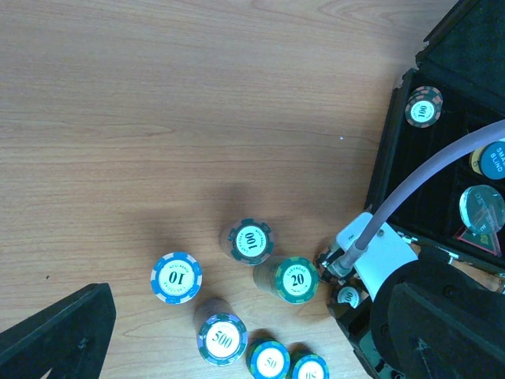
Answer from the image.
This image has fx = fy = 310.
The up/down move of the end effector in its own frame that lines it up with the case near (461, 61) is 0.059m up.
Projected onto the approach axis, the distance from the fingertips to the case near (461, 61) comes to 0.329m.
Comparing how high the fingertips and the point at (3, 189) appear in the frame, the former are lower.
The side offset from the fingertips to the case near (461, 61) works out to 0.253m to the right.
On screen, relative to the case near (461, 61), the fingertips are lower.
